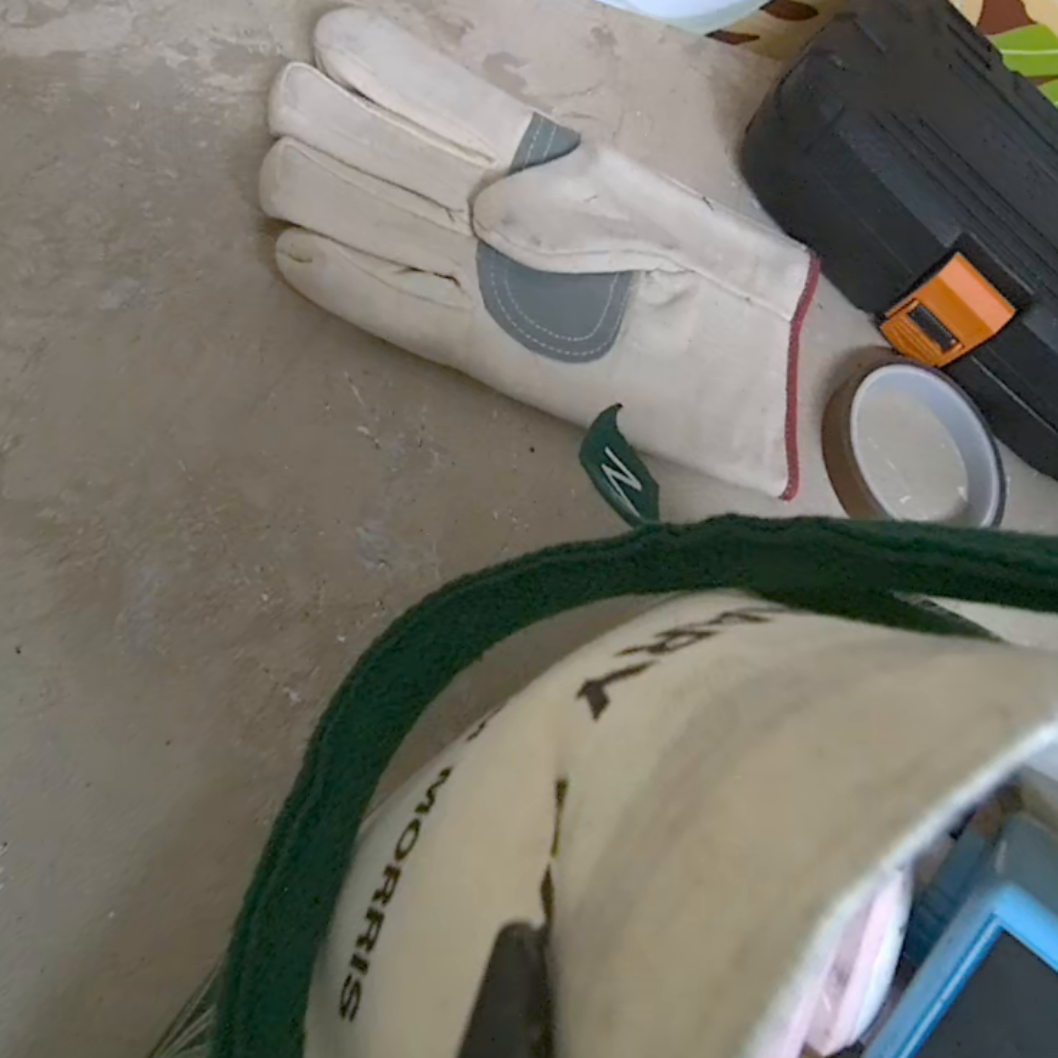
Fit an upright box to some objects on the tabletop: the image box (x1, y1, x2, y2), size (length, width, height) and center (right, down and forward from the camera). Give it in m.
1. white work glove: [259, 7, 817, 499], [0.239, 0.119, 0.020], [0.009, -0.106, 0.392] m

